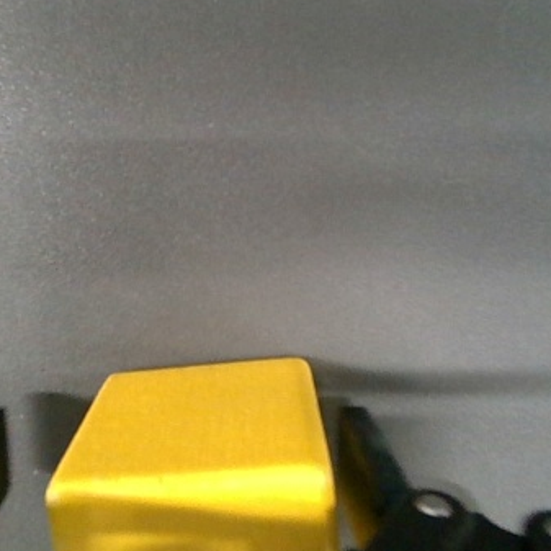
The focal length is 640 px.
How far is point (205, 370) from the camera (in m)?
0.148
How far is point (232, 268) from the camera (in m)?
0.149
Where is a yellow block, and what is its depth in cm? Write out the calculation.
Location: (190, 491)
Edge pixels: (46, 498), (331, 476)
Size in the image = √((331 - 46)² + (498 - 476)²) = 286 px
Actual size ≈ 4.8 cm
Depth = focal length · actual size / size in the image = 640 · 4.8 / 286 = 10.7 cm
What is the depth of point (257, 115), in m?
0.144
